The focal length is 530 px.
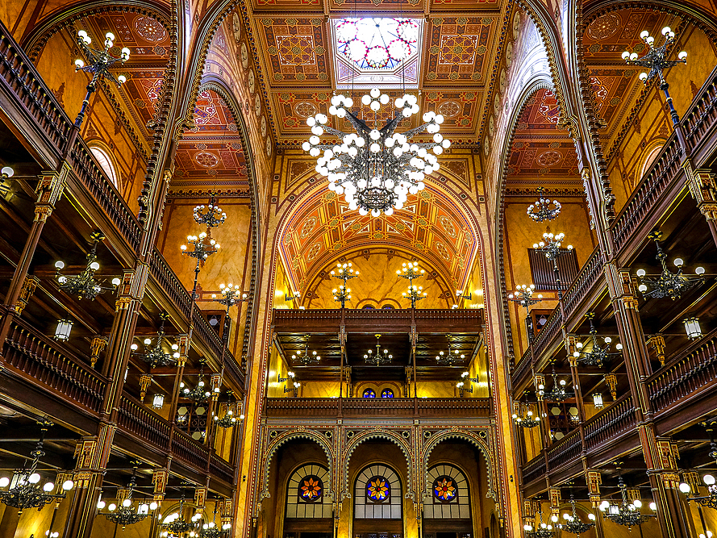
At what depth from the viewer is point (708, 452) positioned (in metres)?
11.9

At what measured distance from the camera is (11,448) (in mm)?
12198

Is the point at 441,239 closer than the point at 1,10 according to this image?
No

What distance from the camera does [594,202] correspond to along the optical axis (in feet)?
40.1

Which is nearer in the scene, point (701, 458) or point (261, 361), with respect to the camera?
point (701, 458)

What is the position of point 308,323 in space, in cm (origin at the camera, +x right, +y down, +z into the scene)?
(-215, 233, 2315)

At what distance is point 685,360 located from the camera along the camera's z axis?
29.4 ft

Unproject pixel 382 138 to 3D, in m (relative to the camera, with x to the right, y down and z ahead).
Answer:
(0.61, -3.25, 13.26)

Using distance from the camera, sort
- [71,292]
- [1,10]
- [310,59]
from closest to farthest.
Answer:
[71,292] → [1,10] → [310,59]

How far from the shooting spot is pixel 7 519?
16.3 meters

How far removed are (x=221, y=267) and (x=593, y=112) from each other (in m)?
15.7

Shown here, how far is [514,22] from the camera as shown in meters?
18.4

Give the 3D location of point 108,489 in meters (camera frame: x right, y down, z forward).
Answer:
(-8.40, 7.41, 18.25)

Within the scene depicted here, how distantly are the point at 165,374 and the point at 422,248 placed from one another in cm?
1673

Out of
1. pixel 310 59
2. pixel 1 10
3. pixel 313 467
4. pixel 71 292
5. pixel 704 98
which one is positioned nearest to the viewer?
pixel 704 98

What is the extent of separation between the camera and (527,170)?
77.9ft

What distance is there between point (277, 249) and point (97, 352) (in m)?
9.79

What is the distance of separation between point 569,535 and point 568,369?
6.20m

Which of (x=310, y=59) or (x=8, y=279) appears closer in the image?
(x=8, y=279)

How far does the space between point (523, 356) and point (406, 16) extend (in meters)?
12.9

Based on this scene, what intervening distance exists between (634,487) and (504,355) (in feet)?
27.0

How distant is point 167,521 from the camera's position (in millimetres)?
15413

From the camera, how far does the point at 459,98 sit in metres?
22.3
